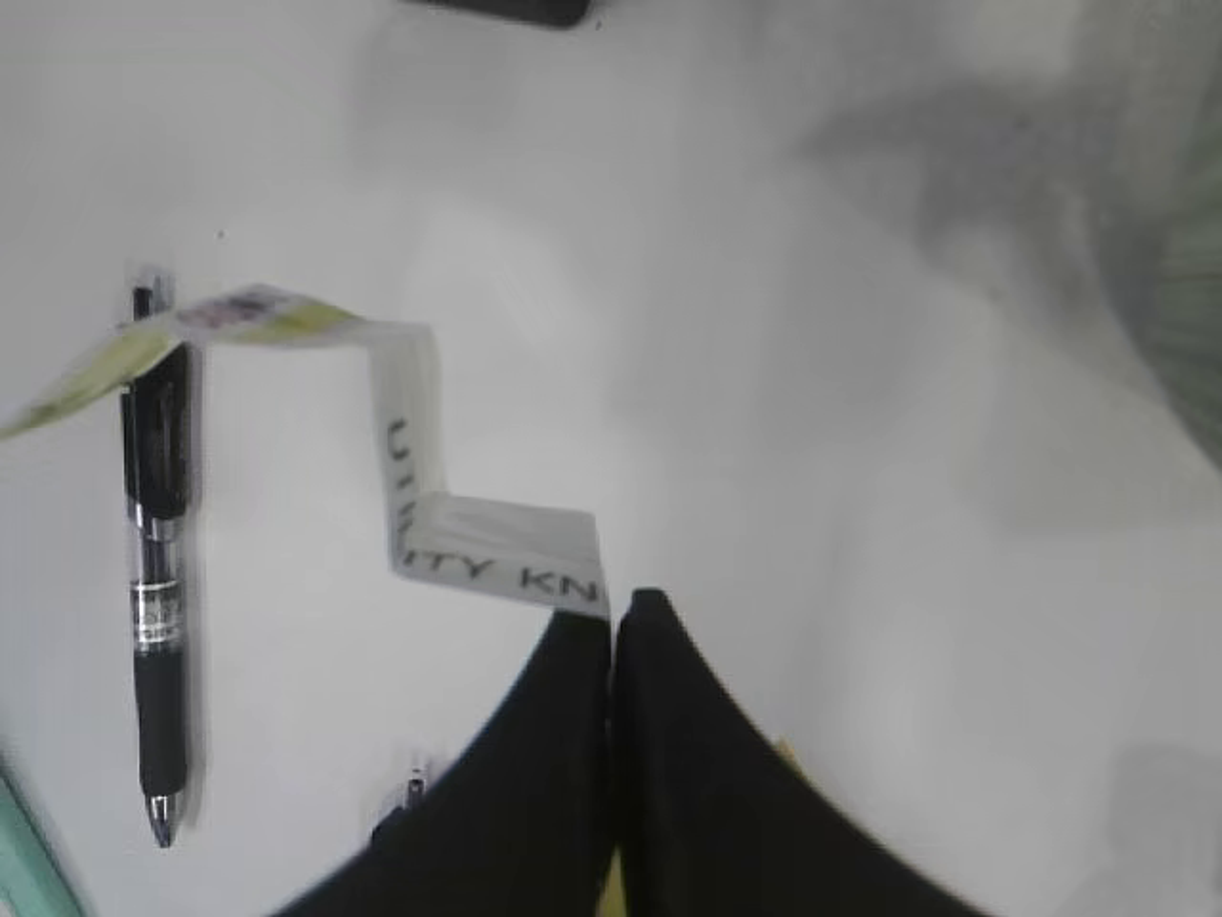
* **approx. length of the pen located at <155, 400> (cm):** 12.5
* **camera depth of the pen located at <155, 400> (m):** 0.237
